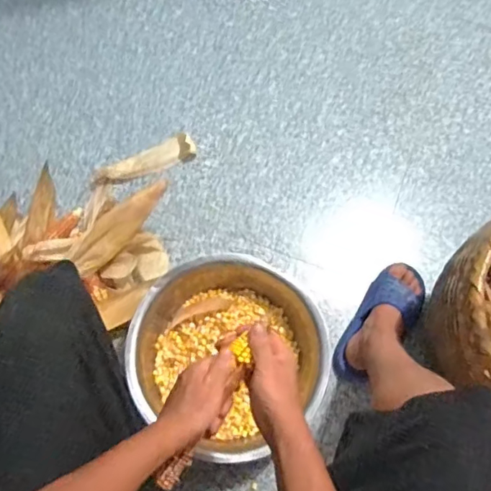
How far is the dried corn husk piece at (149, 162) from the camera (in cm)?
102.2
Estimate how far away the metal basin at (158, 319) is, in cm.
84.4
